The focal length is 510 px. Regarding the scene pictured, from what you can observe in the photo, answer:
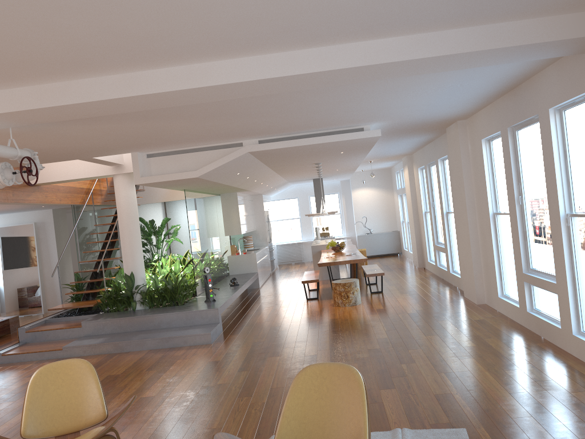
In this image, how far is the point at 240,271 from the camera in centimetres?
1179

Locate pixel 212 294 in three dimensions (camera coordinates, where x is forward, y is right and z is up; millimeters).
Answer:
(8157, -1283, -1200)

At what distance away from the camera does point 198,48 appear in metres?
3.39

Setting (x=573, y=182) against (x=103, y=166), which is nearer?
(x=573, y=182)

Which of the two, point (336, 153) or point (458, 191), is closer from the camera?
point (458, 191)

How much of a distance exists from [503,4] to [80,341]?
670 centimetres

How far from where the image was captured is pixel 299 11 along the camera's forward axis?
9.73 feet

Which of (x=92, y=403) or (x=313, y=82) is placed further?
(x=313, y=82)

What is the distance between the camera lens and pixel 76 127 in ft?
16.3

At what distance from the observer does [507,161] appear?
5.95 m

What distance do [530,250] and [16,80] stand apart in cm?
531

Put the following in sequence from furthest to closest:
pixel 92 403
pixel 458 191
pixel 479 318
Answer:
pixel 458 191
pixel 479 318
pixel 92 403

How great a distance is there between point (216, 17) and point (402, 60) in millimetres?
1409

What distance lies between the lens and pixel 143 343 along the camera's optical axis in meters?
6.92

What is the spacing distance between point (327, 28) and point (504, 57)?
1.49m

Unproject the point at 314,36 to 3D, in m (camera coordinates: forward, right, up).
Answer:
(3.41, 0.15, 1.23)

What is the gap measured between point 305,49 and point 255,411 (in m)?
2.95

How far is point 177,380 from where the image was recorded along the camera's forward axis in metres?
5.38

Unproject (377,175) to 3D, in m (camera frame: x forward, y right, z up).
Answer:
(16.04, 2.70, 1.38)

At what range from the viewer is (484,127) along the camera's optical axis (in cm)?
660

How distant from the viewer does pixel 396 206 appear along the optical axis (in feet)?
51.4

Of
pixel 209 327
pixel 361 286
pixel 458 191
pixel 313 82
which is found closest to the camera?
pixel 313 82

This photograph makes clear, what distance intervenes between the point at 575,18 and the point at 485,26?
61 cm
